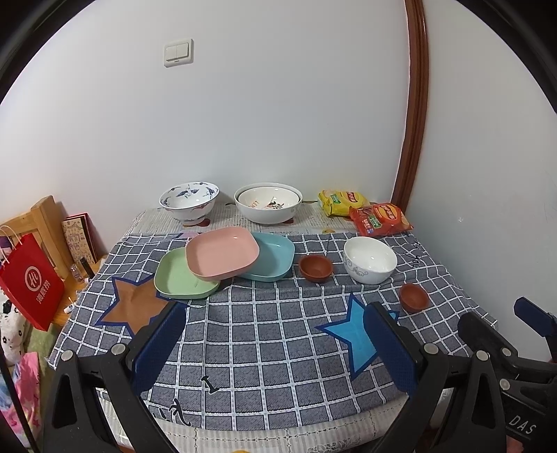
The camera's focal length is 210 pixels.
Query: How far is the point at 117,315 to the point at 306,111 in cm? Digits only.
Result: 73.1
Query: What's the 3D distance the point at 216,179 to the point at 269,244 in cm? Digits only.
Result: 31.5
Query: How far away from the viewer does the point at 306,111 sit in cm? Digits only.
Result: 57.7
Query: How far away does the point at 385,394 sit from the point where this was shot in cm? Digits only.
Result: 23.3
Query: What's the spatial distance between the point at 281,405 and the point at 255,284 in cm? Digits only.
Result: 23.4
Query: depth from camera for the point at 255,284
Measure in cm. Digits only.
Result: 41.3
Query: Check: the point at 281,405 nearer than 10 centimeters to camera? Write 1 for yes and 0 for no.
Result: 0
Query: What depth does the camera see the point at 269,244 at in cm? Digits only.
Result: 51.5
